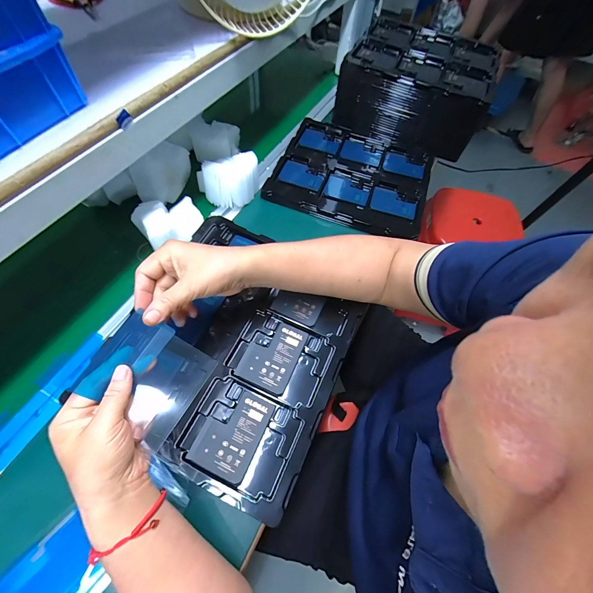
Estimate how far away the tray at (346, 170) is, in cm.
60.9
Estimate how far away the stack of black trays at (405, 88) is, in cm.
65.8
